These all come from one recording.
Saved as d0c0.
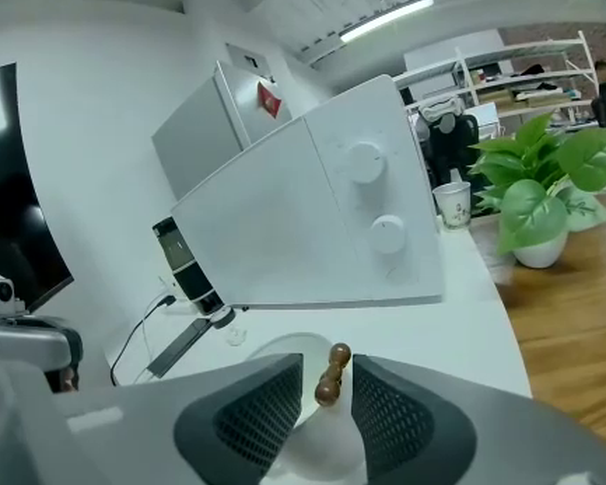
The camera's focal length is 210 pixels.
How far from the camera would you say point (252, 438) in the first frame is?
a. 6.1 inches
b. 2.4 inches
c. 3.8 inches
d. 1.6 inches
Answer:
b. 2.4 inches
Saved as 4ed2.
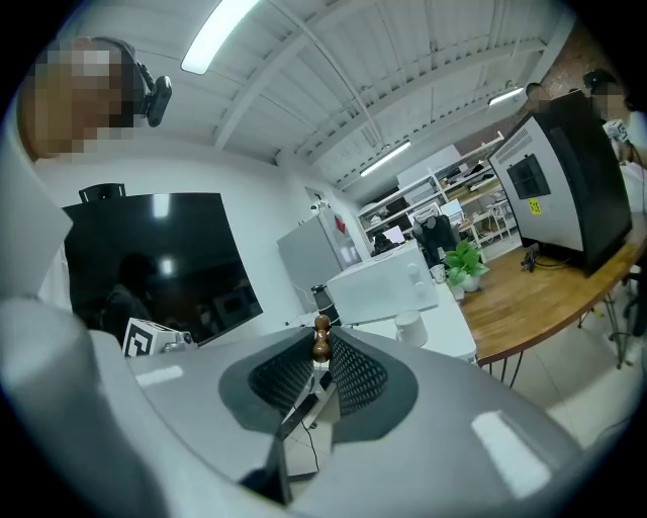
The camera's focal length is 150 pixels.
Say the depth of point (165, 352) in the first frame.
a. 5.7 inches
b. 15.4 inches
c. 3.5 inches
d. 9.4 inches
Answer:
b. 15.4 inches
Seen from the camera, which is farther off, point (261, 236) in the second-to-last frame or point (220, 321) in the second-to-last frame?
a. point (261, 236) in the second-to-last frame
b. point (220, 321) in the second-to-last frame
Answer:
b. point (220, 321) in the second-to-last frame
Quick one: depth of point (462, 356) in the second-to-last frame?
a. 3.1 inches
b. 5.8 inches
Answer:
b. 5.8 inches
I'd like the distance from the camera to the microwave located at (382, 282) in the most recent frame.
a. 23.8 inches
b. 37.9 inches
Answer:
a. 23.8 inches
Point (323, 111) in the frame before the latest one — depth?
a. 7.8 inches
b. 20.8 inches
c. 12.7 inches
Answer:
a. 7.8 inches
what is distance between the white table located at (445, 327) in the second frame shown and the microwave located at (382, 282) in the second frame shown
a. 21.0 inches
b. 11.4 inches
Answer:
b. 11.4 inches
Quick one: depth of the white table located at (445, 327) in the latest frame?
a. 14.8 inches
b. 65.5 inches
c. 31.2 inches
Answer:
a. 14.8 inches
